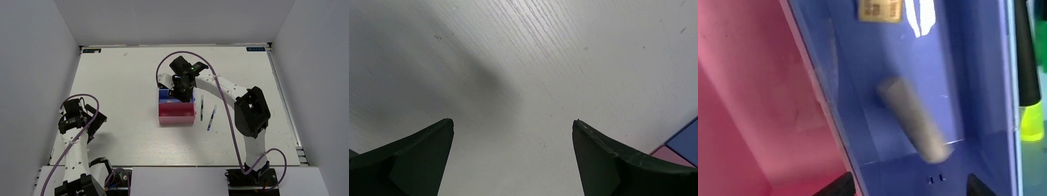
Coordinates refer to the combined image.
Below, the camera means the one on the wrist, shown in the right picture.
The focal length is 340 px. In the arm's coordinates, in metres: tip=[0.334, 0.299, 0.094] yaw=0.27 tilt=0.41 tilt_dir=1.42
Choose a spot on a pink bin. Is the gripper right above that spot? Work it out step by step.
Pink bin: pixel (722, 74)
Where the gripper would land: (894, 114)
Error right in the image ≈ -0.093 m
Error up in the image ≈ 0.027 m
Image right, in the arm's axes = (cos(yaw), sin(yaw)) = (cos(0.27), sin(0.27)) = (0.964, 0.267)
Image up, in the arm's axes = (-sin(yaw), cos(yaw)) = (-0.267, 0.964)
Move = error right × image right + error up × image up = -0.093 × (0.964, 0.267) + 0.027 × (-0.267, 0.964) = (-0.097, 0.001) m
New position = tip + move = (0.334, 0.299) + (-0.097, 0.001) = (0.237, 0.300) m
Length of the move = √((-0.097)² + 0.001²) = 0.097 m
Lined up (within 0.02 m)? 0.097 ≥ 0.02, so no
